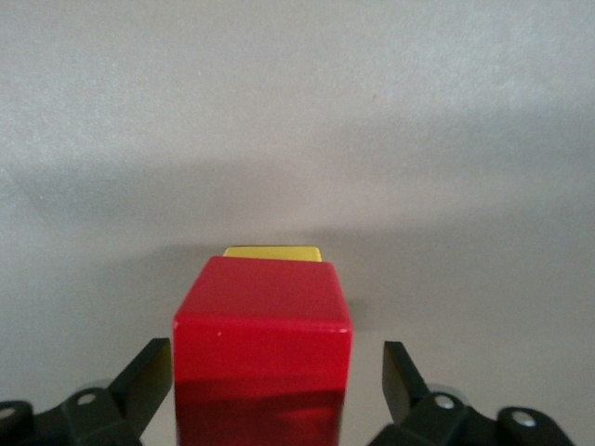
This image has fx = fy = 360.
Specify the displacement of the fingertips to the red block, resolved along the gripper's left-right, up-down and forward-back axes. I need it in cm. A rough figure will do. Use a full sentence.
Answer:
Reaching the red block means the fingers travel 0 centimeters left, 4 centimeters up and 5 centimeters back.
